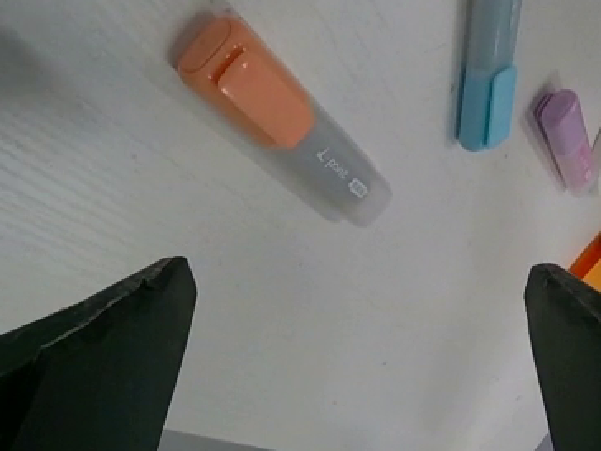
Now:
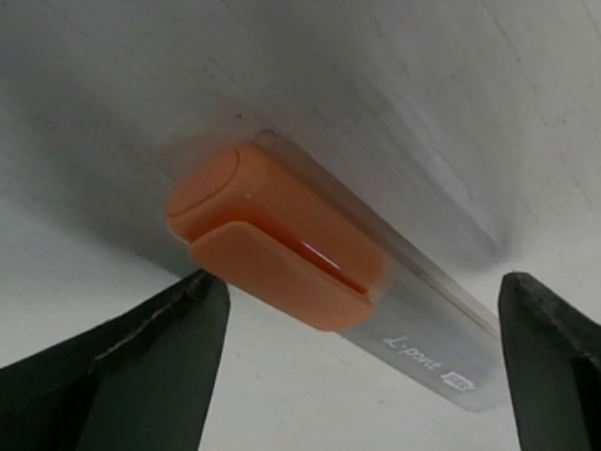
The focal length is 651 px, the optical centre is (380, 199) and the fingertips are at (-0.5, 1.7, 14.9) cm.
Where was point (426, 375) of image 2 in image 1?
[337, 186]
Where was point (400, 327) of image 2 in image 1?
[324, 143]
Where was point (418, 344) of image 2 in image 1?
[335, 155]
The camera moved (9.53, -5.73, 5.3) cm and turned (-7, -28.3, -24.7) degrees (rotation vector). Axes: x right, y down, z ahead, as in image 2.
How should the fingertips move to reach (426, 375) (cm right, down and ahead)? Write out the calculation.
Same point in image 1: (337, 186)
Lens distortion: small
Corrected for the turn = (337, 186) rotated by (7, 28.3, 24.7) degrees = (697, 158)
Shift in x = 697 - 426 = 271 px
Pixels from centre = 697 - 380 = 317 px
Depth = (focal length * move right - pixels from centre * move ahead) / shift = (651 * 9.53 - 317 * 5.3) / 271 = (6204.03 - 1680.1) / 271 = 4523.93 / 271 = 16.7 cm
Right of the camera = (x - centre x) * depth / focal length = (426 - 380) * 16.7 / 651 = 1.2 cm
Down from the camera = (y - centre y) * depth / focal length = (375 - 199) * 16.7 / 651 = 4.5 cm
Offset = (right, down, depth) - fingertips = (1.2, 4.5, 16.7) - (-0.5, 1.7, 14.9) = (1.7, 2.8, 1.8) cm
Between the fingers? no
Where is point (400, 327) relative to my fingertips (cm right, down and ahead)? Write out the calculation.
Same point in image 1: (324, 143)
Lens distortion: small
Corrected for the turn = (324, 143) rotated by (7, 28.3, 24.7) degrees = (706, 108)
Shift in x = 706 - 400 = 306 px
Pixels from centre = 706 - 380 = 326 px
Depth = (focal length * move right - pixels from centre * move ahead) / shift = (651 * 9.53 - 326 * 5.3) / 306 = (6204.03 - 1727.8) / 306 = 4476.23 / 306 = 14.6 cm
Right of the camera = (x - centre x) * depth / focal length = (400 - 380) * 14.6 / 651 = 0.4 cm
Down from the camera = (y - centre y) * depth / focal length = (327 - 199) * 14.6 / 651 = 2.9 cm
Offset = (right, down, depth) - fingertips = (0.4, 2.9, 14.6) - (-0.5, 1.7, 14.9) = (0.9, 1.2, -0.3) cm
Between the fingers? yes
